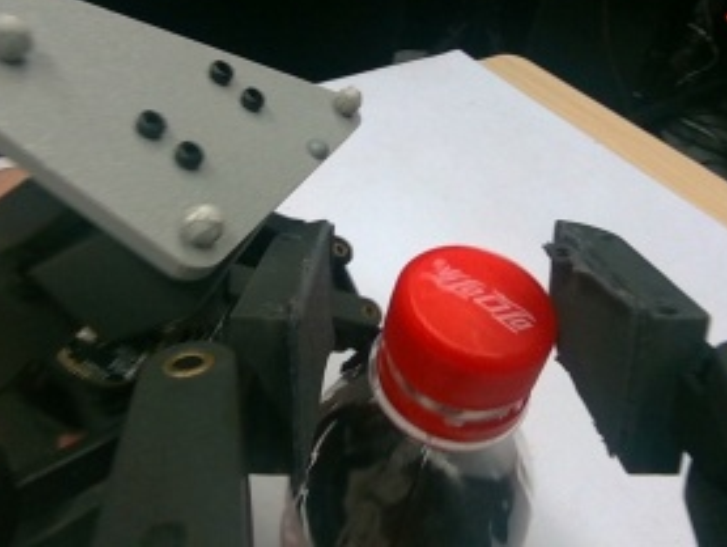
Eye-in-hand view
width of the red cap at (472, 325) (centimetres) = 2.5
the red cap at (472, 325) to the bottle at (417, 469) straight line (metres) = 0.047
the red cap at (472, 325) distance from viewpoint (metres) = 0.085
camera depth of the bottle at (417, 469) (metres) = 0.116
